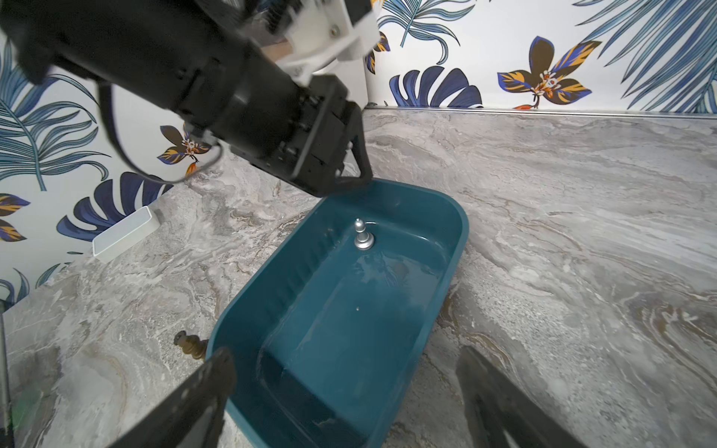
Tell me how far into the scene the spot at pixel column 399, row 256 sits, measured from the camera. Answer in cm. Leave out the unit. 29.7
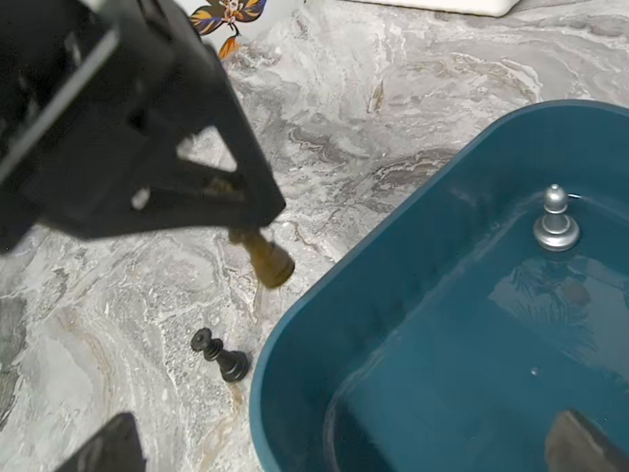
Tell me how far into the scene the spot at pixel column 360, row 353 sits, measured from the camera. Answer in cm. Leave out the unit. 26.7
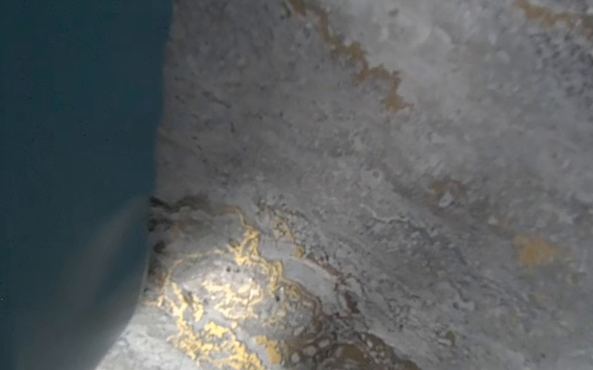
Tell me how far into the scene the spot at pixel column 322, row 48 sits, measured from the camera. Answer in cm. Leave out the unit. 9.3
